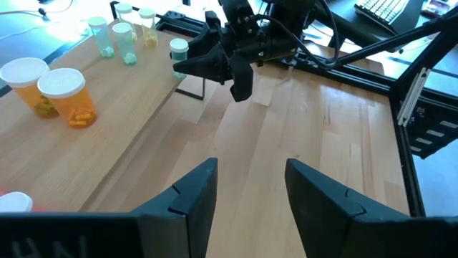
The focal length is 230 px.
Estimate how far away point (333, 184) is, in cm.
7.7
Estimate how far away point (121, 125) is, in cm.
32.2
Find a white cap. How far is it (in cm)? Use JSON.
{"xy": [23, 71], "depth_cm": 25.7}
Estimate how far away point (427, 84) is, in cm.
70.9
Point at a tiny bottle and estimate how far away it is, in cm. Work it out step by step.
Position in the image: (97, 22)
Opposite edges: (95, 17), (109, 57)
Size in pixels = √((109 - 95)² + (57 - 17)²) = 42 px
Actual size ≈ 6.4 cm
Depth = focal length · actual size / size in pixels = 230 · 6.4 / 42 = 35.0 cm
